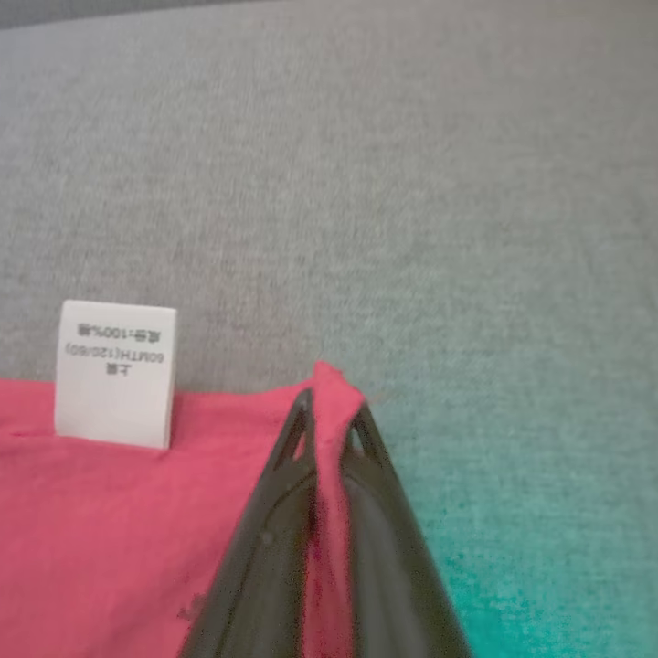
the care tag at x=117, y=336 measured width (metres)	0.027
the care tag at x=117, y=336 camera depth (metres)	0.101
